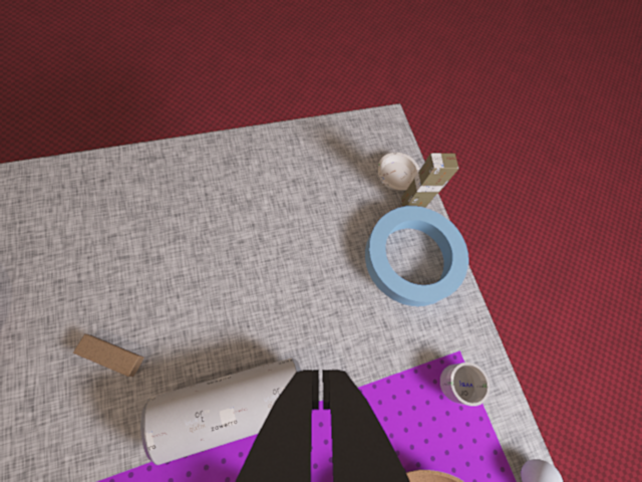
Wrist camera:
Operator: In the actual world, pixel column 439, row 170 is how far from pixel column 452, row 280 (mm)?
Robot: About 119 millimeters.
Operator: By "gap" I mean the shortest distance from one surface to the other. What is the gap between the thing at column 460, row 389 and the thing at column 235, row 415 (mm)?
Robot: About 137 millimeters.
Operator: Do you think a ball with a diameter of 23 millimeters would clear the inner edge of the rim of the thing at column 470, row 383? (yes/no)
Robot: Yes.
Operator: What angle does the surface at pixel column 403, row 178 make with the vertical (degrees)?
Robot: About 90 degrees.
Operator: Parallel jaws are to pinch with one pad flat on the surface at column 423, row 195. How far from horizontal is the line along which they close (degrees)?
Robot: About 0 degrees.
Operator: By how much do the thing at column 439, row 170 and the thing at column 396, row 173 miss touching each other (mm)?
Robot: About 5 millimeters.
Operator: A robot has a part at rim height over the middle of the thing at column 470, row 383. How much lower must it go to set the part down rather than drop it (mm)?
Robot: About 25 millimeters.
